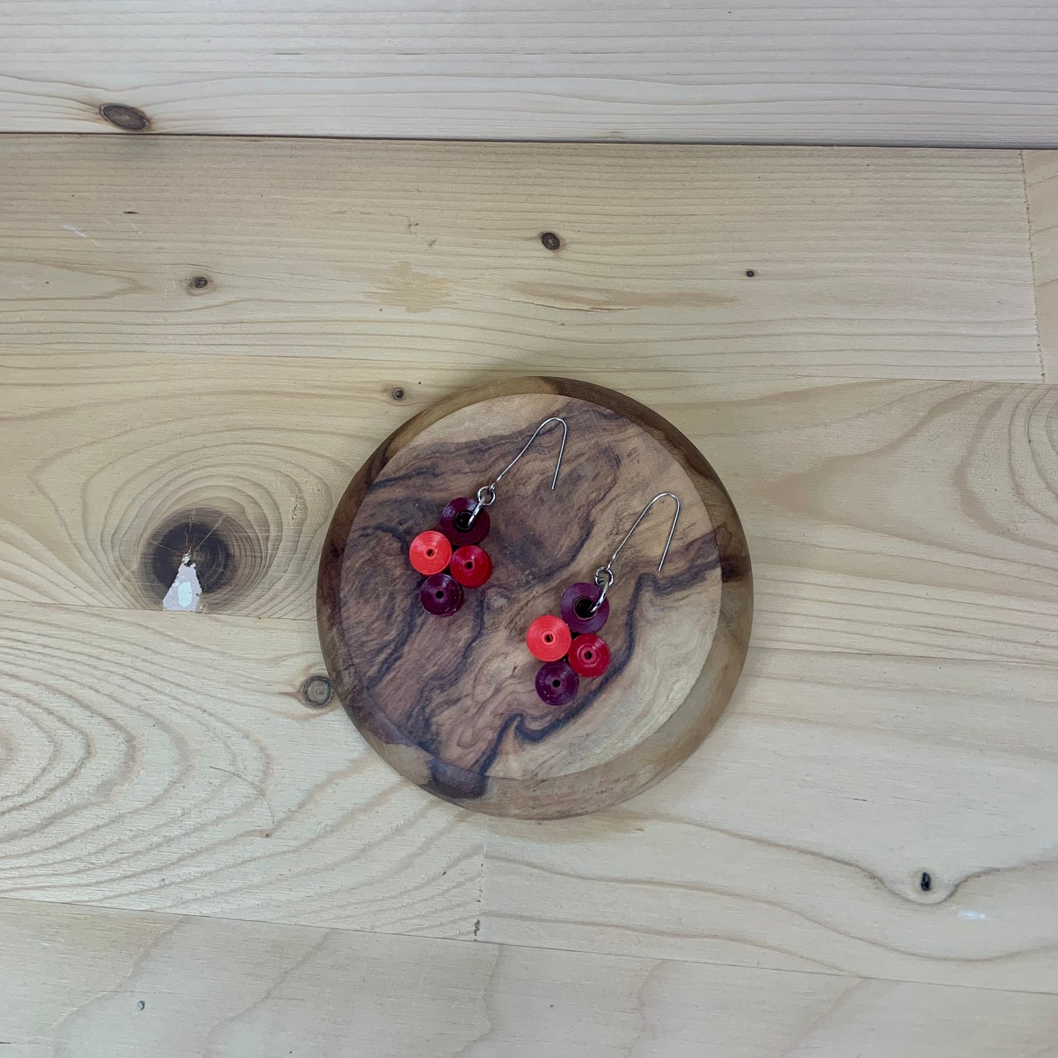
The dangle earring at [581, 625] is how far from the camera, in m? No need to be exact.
The dangle earring at [581, 625] sits about 0.30 metres away.
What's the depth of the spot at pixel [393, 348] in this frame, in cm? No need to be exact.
It's roughly 34 centimetres from the lens.
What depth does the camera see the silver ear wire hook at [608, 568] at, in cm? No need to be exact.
31 centimetres from the camera.
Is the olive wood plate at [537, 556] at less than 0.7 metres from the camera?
Yep.
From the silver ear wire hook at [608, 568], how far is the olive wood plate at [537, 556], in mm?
The distance is about 16 millimetres.
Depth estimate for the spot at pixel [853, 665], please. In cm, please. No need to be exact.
Its depth is about 32 centimetres.
